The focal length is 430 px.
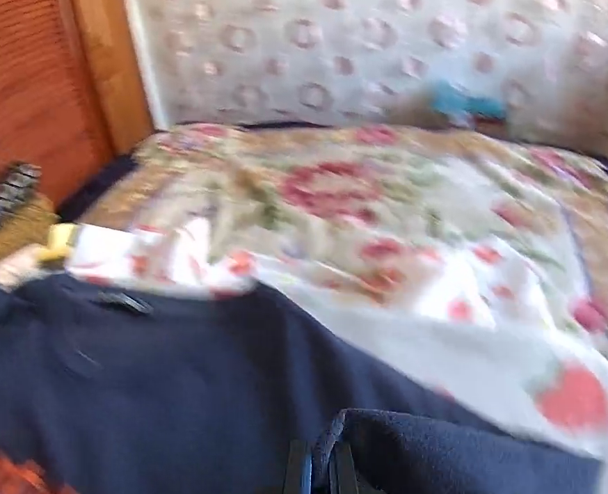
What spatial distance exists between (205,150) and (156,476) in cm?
115.5

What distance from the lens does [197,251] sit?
0.67m

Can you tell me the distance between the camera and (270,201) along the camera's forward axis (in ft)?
3.08

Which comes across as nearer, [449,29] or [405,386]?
[405,386]

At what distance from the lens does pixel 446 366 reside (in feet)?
0.69

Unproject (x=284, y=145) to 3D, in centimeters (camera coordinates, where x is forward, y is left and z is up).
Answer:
(122.3, 5.7, 29.6)

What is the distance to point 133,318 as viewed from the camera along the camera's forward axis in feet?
0.91

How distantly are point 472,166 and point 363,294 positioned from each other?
575 mm

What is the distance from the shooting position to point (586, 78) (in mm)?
1412

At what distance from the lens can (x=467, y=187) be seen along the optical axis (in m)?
0.92

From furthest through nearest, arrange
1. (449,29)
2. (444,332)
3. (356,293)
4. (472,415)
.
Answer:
(449,29)
(356,293)
(444,332)
(472,415)

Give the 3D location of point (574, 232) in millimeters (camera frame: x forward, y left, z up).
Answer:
(751, -540, 57)

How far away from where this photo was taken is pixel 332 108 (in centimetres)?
192.4

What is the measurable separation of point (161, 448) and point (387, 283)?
483mm

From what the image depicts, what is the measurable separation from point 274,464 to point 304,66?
1.91 meters

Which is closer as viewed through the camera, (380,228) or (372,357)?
(372,357)

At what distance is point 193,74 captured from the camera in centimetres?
201.3

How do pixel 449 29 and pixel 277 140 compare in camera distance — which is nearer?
pixel 277 140

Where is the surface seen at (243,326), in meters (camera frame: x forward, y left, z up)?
(0.251, 0.036, -0.046)

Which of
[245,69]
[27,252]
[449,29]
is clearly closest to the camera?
[27,252]

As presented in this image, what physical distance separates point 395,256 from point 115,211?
0.65 meters

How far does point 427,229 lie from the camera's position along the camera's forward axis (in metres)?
0.79

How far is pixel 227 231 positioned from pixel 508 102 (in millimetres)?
1399
